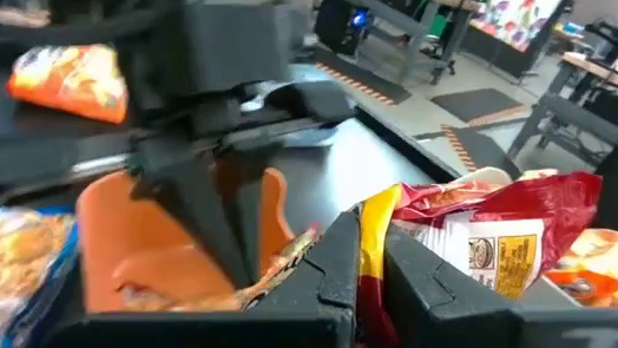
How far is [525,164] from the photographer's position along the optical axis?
279.1 centimetres

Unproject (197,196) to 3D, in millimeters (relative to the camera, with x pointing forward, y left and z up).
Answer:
(190, 53, -11)

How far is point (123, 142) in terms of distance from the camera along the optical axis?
7.42 inches

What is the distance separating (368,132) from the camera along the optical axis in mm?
619

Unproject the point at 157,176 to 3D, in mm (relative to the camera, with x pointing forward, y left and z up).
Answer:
(177, 68, -1)

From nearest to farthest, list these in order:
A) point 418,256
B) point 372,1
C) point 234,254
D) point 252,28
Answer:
point 418,256 → point 252,28 → point 234,254 → point 372,1

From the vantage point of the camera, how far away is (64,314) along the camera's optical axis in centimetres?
26.6

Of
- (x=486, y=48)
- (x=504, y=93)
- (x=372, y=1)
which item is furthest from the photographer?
(x=486, y=48)

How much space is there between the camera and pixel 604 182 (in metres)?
2.131

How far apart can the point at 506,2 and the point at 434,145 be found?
3383 mm

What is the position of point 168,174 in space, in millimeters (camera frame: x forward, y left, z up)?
(179, 64, 0)

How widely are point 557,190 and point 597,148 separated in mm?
3345

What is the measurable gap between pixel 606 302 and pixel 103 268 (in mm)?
369

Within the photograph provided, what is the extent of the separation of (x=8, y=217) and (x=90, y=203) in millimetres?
92

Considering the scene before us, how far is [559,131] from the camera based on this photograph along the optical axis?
2.899 meters

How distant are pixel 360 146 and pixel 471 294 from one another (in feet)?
1.687

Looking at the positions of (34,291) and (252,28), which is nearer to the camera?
(252,28)

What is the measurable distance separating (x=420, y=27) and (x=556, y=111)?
132.4 centimetres

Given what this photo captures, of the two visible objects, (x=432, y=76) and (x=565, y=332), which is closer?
(x=565, y=332)

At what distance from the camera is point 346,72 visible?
11.103 feet

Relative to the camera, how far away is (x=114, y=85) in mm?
467

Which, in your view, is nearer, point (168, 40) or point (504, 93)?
point (168, 40)

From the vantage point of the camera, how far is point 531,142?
3.104 meters
